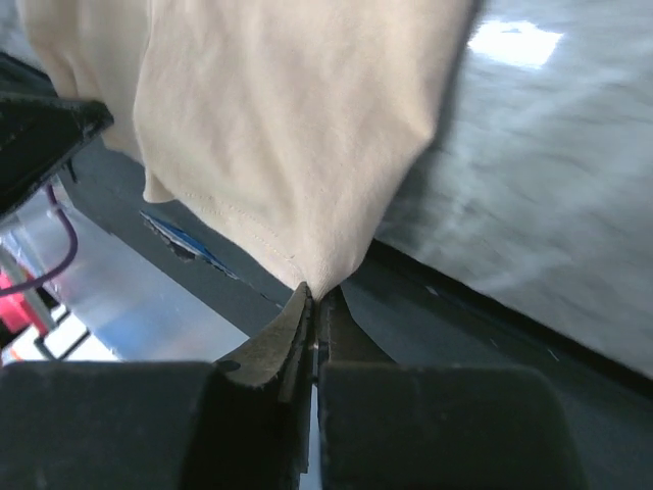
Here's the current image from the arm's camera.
Give the depth of the spot at x=348, y=436 relative to the camera.
30 millimetres
how far the spot at x=609, y=426 from the spot at x=289, y=370
111 millimetres
The spot at x=289, y=370 is how far from the camera?
74 millimetres
Find the depth of the spot at x=517, y=205.
107 millimetres
What distance is there between the spot at x=348, y=436 and the spot at x=239, y=275?
204 millimetres
